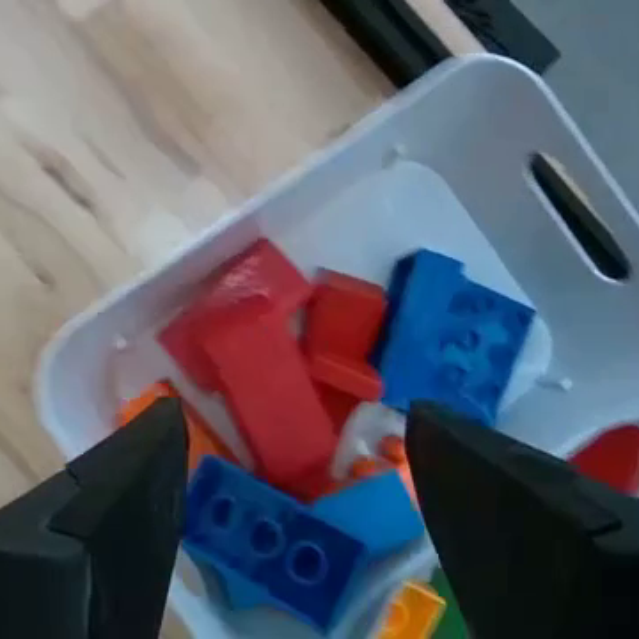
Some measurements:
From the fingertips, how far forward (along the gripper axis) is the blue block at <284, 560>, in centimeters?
6.2 centimeters
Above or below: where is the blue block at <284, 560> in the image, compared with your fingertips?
Below
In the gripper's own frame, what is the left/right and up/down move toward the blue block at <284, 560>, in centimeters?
Right by 0.2 centimeters, down by 9.1 centimeters
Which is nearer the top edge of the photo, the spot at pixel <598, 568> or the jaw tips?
The jaw tips
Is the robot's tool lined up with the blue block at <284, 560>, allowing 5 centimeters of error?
Nope
